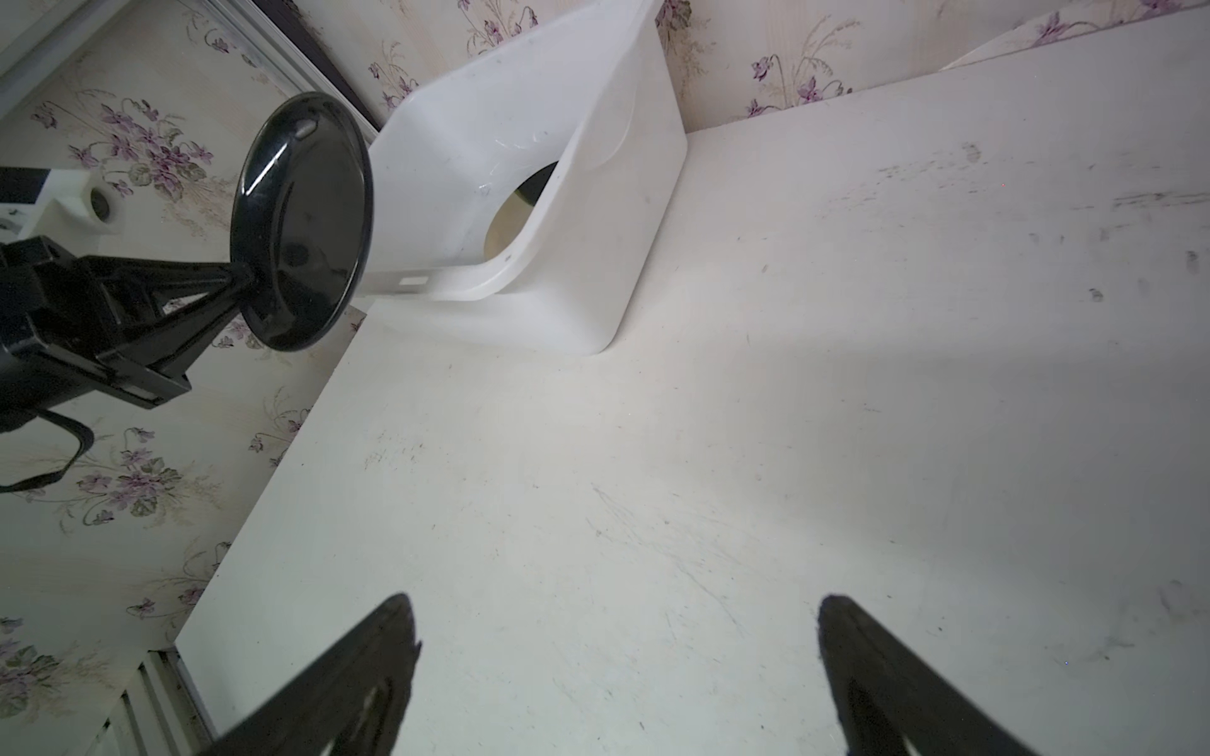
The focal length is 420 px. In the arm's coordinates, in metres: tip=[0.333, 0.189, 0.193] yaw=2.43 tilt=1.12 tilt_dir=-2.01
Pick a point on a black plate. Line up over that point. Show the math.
Black plate: at (304, 193)
Spot straight below the gripper: (773, 646)
Gap right in the image ~ -0.210 m
Gap up in the image ~ 0.242 m
Image right, in the arm's axes = (cos(yaw), sin(yaw)) = (cos(2.43), sin(2.43)) = (-0.757, 0.653)
Image up, in the arm's axes = (-sin(yaw), cos(yaw)) = (-0.653, -0.757)
Move = gap right * image right + gap up * image up = -0.210 * (-0.757, 0.653) + 0.242 * (-0.653, -0.757) = (0.001, -0.320) m
Goal = tip + move = (0.333, 0.189) + (0.001, -0.320) = (0.334, -0.131) m
Length of the move = sqrt(0.001**2 + (-0.320)**2) = 0.320 m
Lined up before the move (within 0.02 m)? 0.320 >= 0.02, so no
